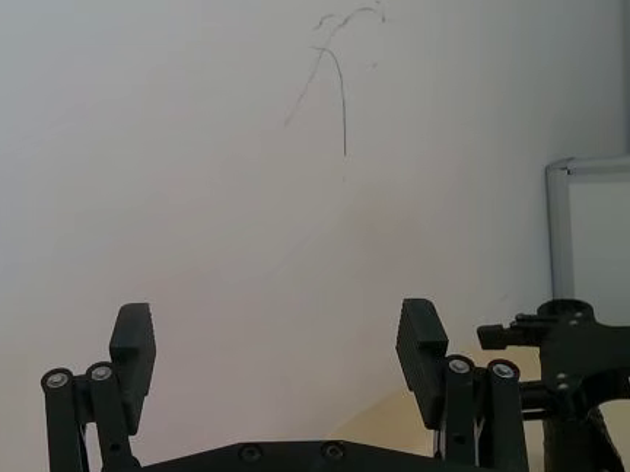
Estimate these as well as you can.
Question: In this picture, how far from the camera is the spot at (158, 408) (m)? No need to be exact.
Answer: 0.48

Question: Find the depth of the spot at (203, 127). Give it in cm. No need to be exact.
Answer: 50

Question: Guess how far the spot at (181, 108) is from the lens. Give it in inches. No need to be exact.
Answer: 19

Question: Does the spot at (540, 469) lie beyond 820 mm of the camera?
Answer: No.

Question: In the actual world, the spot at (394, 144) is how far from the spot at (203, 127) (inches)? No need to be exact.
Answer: 11

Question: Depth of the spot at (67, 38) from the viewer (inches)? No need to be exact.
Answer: 16

